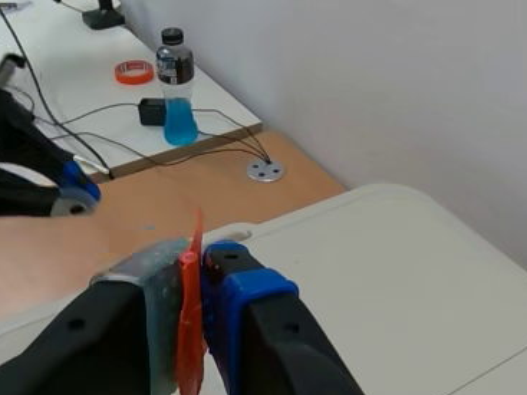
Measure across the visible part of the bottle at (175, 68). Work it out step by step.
Physical span ≈ 23.0 cm
Endpoints: (174, 27), (179, 144)
Span in the image = √((179 - 174)² + (144 - 27)²) = 117 px
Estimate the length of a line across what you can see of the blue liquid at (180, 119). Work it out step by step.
Physical span ≈ 9.0 cm
Endpoints: (180, 99), (180, 144)
Span in the image = 144 - 99 = 45 px
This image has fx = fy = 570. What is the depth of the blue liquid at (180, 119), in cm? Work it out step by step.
Depth = focal length · physical span / span in the image = 570 · 9.0 / 45 = 114.0 cm
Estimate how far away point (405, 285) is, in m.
0.583
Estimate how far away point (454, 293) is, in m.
0.576
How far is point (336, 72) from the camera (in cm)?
95.7
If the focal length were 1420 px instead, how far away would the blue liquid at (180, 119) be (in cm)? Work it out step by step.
Depth = focal length · physical span / span in the image = 1420 · 9.0 / 45 = 284.0 cm
